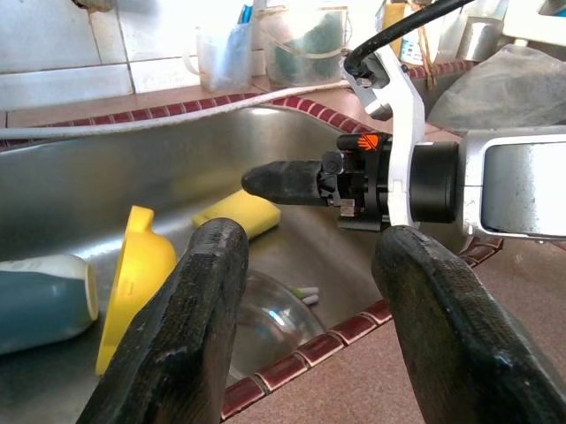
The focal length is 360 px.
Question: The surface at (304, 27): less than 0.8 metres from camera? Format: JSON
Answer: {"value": true}

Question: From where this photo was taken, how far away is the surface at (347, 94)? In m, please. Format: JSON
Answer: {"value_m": 0.462}

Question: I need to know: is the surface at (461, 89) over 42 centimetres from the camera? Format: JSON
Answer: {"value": true}

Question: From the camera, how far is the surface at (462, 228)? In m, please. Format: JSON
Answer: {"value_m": 0.189}

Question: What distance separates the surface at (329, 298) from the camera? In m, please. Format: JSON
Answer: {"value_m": 0.390}

